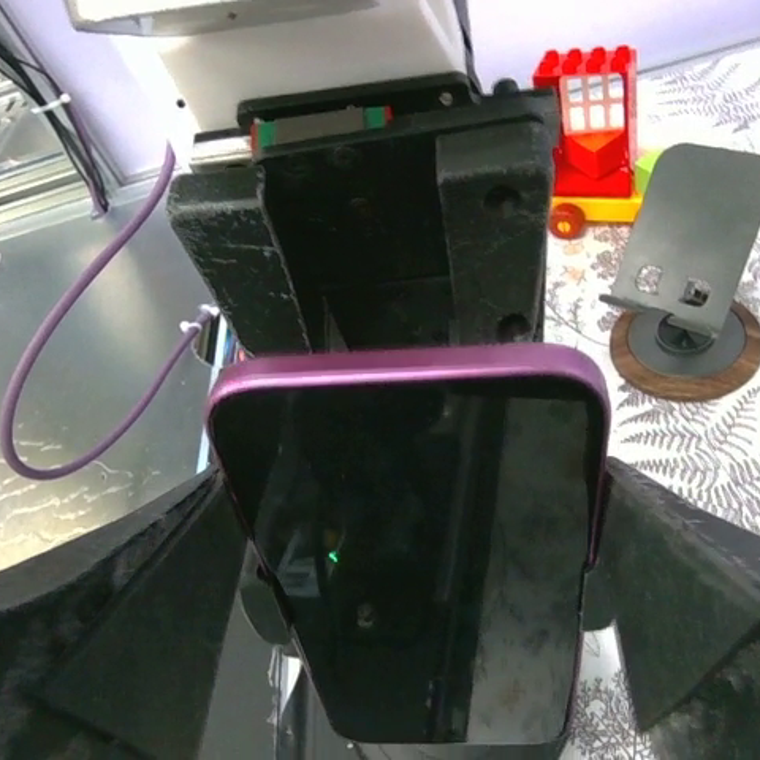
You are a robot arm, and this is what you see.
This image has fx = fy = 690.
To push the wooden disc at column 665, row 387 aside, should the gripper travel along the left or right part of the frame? Right.
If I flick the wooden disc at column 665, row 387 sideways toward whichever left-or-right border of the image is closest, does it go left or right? Right.
